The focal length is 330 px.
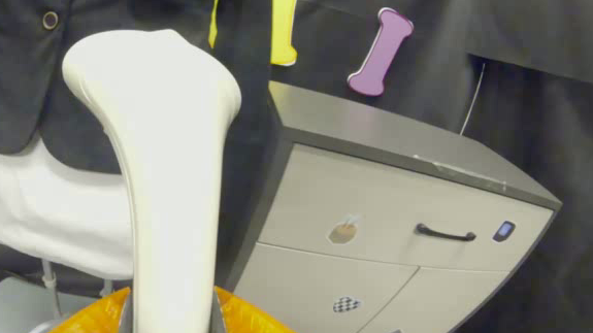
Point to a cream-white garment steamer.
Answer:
(168,176)

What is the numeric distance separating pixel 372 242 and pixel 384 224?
0.113ft

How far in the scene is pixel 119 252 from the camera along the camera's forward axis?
1.281 ft

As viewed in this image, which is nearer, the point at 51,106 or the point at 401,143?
the point at 51,106

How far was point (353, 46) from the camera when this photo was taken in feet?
2.88

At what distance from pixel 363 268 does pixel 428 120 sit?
723 millimetres

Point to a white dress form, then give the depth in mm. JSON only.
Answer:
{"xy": [43, 206], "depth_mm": 354}

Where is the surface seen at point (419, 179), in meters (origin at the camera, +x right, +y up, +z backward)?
(0.158, -0.019, -0.399)

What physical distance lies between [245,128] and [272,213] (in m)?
0.12

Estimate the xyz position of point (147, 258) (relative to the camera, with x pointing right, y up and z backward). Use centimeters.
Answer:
(-5.6, -4.2, -11.6)

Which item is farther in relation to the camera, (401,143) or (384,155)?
(401,143)

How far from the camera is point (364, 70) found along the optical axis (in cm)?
93.4

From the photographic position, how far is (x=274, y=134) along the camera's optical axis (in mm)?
370

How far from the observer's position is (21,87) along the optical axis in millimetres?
285

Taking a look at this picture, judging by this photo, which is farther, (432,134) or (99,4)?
(432,134)

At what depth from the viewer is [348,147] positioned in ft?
1.20

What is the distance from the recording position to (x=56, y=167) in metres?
0.34

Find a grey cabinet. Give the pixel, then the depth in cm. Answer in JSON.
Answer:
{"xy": [385, 227], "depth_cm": 42.4}

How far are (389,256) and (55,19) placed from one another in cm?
55.5

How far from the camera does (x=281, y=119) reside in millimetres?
364
